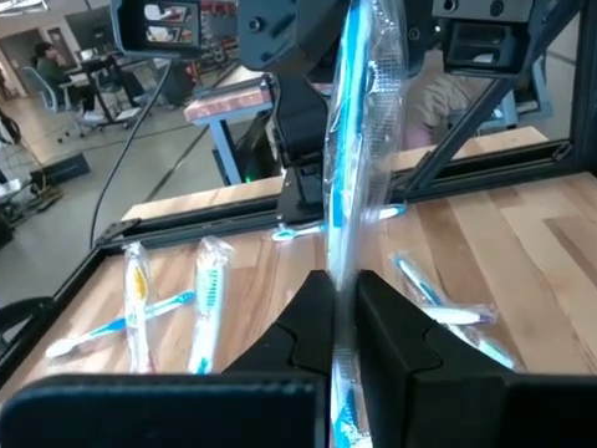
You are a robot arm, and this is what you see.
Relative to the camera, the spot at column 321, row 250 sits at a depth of 522 mm.
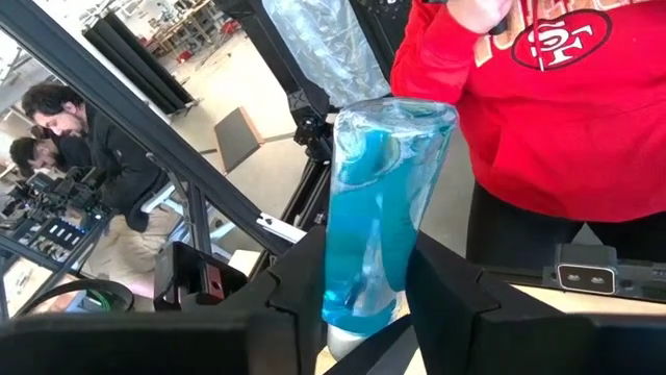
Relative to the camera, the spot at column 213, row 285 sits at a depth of 200 mm.
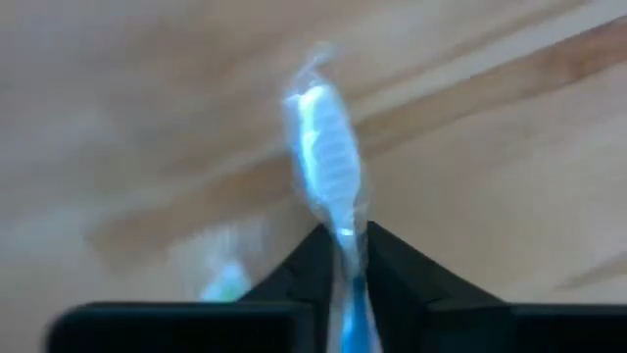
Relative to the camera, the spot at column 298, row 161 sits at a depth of 95 mm.
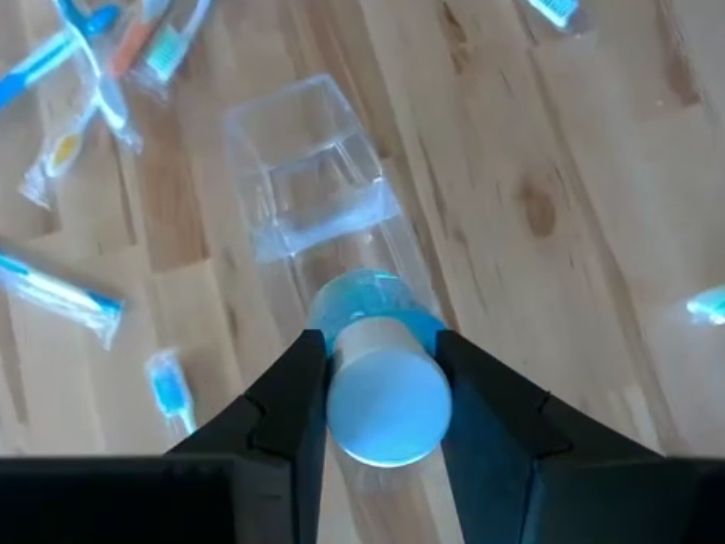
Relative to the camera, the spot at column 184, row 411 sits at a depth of 283 mm.
